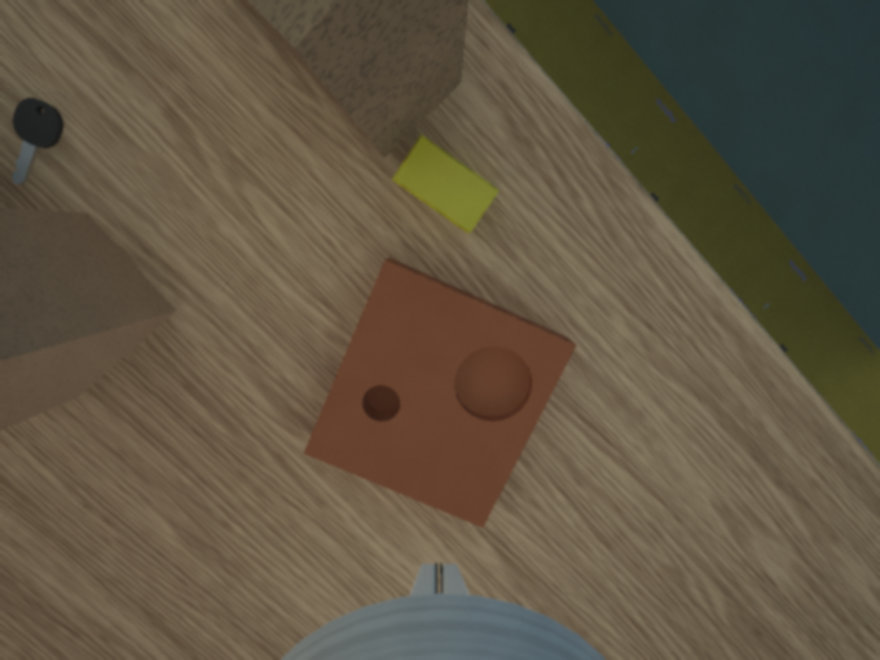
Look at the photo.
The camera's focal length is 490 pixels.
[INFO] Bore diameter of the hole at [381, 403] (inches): 0.8in
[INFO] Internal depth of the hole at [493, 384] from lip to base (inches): 0.3in
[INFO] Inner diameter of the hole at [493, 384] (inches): 1.6in
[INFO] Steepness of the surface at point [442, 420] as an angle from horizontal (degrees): 0°
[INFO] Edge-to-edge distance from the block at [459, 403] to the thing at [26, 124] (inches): 7.2in
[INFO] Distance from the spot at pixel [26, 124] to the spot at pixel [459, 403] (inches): 10.5in
